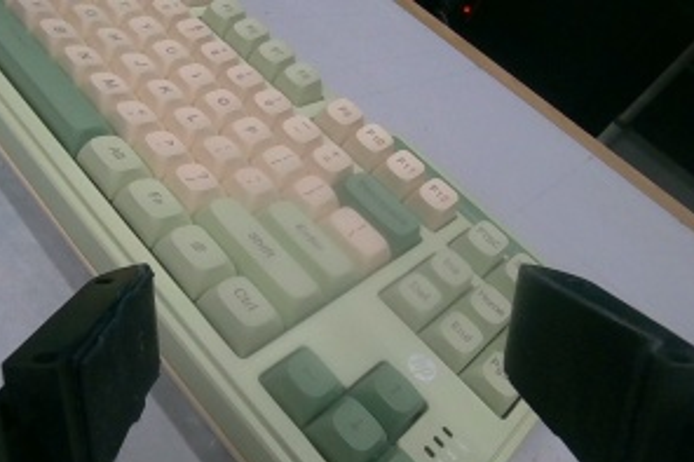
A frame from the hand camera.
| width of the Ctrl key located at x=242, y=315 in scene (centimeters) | 2.2 |
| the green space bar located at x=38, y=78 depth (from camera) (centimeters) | 18.6 |
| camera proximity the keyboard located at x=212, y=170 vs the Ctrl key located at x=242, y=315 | Ctrl key |
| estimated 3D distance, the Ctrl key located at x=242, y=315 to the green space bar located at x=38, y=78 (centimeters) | 12.1 |
